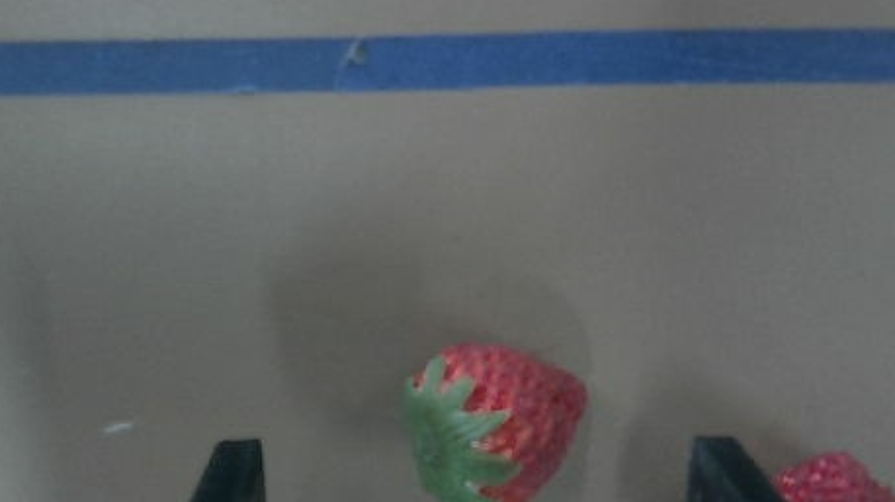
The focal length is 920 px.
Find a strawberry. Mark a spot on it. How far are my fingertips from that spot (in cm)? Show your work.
Where the fingertips would meet: pixel (475, 485), depth ≈ 15.9 cm
Strawberry: pixel (493, 413), depth ≈ 16.1 cm
Ahead = object depth − fingertip depth = 16.1 − 15.9 = 0.2 cm
Right of the fingertips ≈ 0.3 cm
Down from the fingertips ≈ -1.2 cm
Straight-line distance = √(ahead² + right² + down²) = √(0.2² + 0.3² + (-1.2)²) = 1.3 cm
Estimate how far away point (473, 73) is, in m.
0.17
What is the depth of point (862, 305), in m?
0.18
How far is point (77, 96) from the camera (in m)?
0.17
